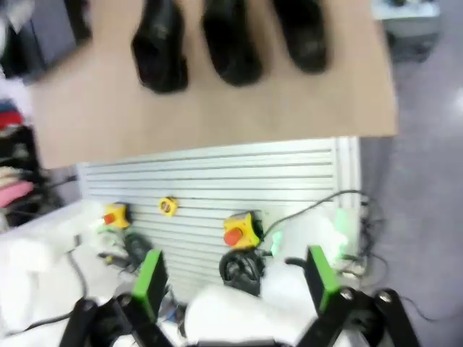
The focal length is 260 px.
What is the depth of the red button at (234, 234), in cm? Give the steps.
True size ≈ 4.9 cm
Opposite edges: (226, 243), (240, 229)
Size in the image = √((240 - 226)² + (243 - 229)²) = 20 px
Depth = focal length × true size / size in the image = 260 × 4.9 / 20 = 63.7 cm
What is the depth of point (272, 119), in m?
0.466
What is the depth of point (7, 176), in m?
1.367
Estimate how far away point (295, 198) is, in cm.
63.0
